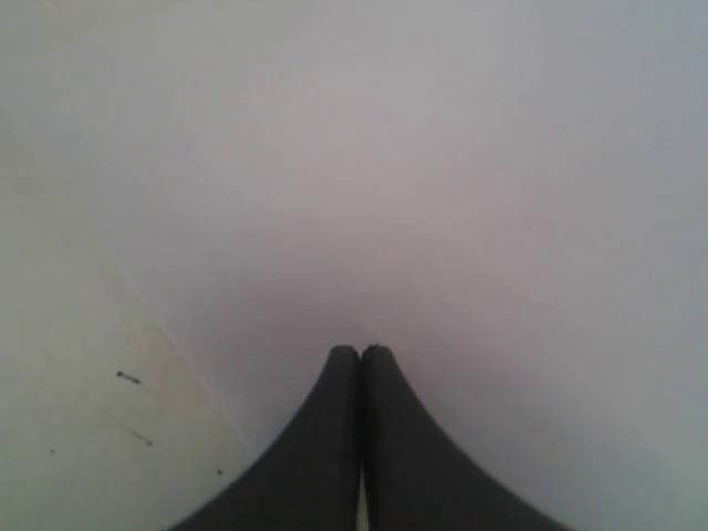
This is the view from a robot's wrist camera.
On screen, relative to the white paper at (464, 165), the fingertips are lower.
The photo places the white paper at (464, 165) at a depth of 6.8 in.
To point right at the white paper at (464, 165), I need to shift 1.3 in to the right and 1.3 in up.
